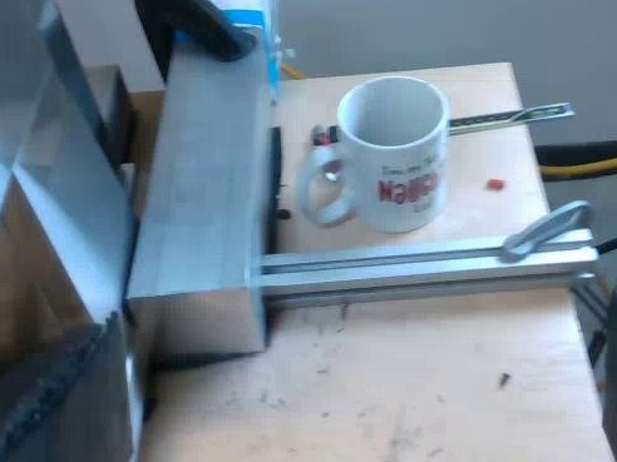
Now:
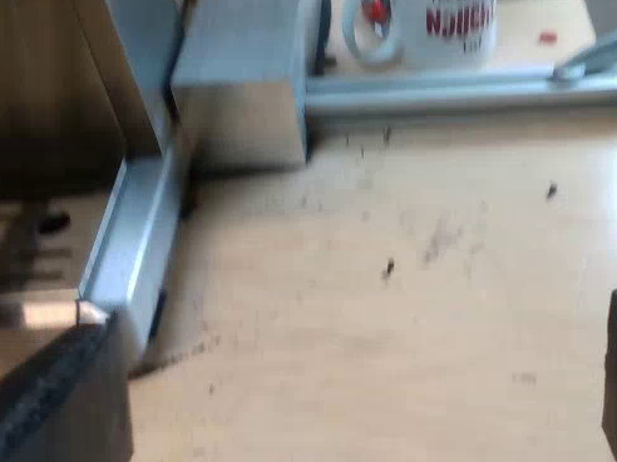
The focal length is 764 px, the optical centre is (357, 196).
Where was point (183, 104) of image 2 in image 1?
[139, 309]
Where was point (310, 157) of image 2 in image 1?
[269, 339]
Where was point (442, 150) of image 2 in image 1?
[398, 328]
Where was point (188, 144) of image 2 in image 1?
[146, 341]
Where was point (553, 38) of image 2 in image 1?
[501, 185]
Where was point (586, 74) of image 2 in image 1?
[534, 247]
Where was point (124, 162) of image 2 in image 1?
hidden
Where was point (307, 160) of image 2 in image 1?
[266, 345]
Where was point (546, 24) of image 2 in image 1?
[493, 166]
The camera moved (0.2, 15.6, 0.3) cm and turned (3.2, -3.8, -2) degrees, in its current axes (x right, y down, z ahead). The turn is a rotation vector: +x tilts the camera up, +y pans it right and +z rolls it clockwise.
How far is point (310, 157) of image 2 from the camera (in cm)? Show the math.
Same point in image 1: (269, 339)
Lens distortion: small
With the camera's turn undone = (269, 339) rotated by (-3.2, 3.8, 2) degrees = (314, 380)
Parallax in y = 380 - 157 = 223 px
Pixels from centre = 380 - 196 = 184 px
Depth = (focal length × move down - pixels from centre × move ahead) / parallax = (764 × 15.6 - 184 × 0.3) / 223 = (11918.4 - 55.2) / 223 = 11863.2 / 223 = 53.2 cm
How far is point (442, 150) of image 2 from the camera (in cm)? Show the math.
Same point in image 1: (398, 328)
Lens distortion: small
With the camera's turn undone = (398, 328) rotated by (-3.2, 3.8, 2) degrees = (444, 376)
Parallax in y = 376 - 150 = 226 px
Pixels from centre = 376 - 196 = 180 px
Depth = (focal length × move down - pixels from centre × move ahead) / parallax = (764 × 15.6 - 180 × 0.3) / 226 = (11918.4 - 54) / 226 = 11864.4 / 226 = 52.5 cm
